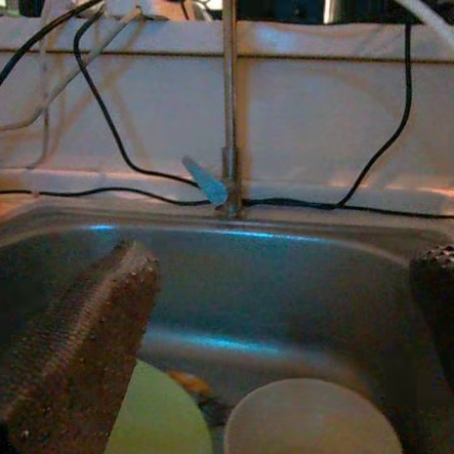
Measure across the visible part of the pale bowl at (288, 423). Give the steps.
Actual size ≈ 16.2 cm
Edge pixels: (227, 423), (390, 423)
Size in the image = 390 - 227 = 163 px
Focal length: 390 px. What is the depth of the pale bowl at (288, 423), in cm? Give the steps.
Distance = focal length × actual size / size in the image = 390 × 16.2 / 163 = 38.8 cm
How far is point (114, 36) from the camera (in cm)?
44.1
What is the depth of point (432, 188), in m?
0.528
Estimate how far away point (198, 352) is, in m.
0.506
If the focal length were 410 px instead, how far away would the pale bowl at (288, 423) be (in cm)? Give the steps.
Distance = focal length × actual size / size in the image = 410 × 16.2 / 163 = 40.7 cm
